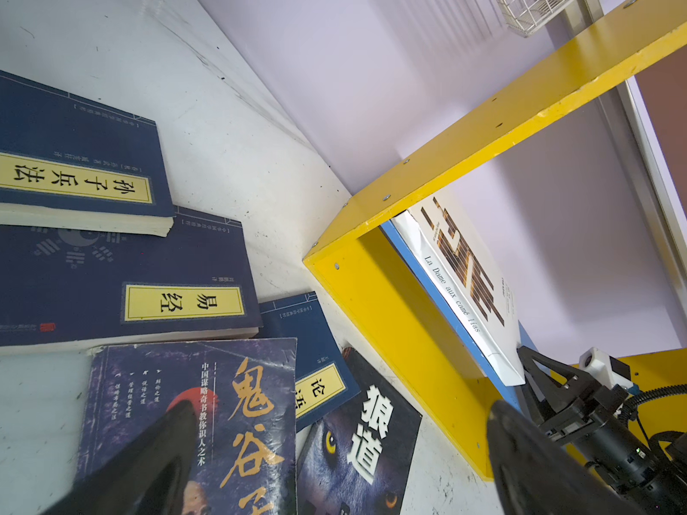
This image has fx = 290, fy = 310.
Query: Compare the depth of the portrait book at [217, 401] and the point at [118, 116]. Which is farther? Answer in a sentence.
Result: That's the point at [118, 116].
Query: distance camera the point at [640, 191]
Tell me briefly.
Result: Approximately 424 millimeters.
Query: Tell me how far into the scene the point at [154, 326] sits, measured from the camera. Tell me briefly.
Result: Looks like 233 millimeters.
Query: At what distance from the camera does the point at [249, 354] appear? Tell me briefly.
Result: Estimated at 257 millimeters.
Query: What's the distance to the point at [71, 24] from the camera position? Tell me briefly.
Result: Depth: 293 millimeters.
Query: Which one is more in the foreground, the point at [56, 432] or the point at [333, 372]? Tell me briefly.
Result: the point at [56, 432]
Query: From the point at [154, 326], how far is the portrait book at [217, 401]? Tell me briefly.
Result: approx 76 millimeters
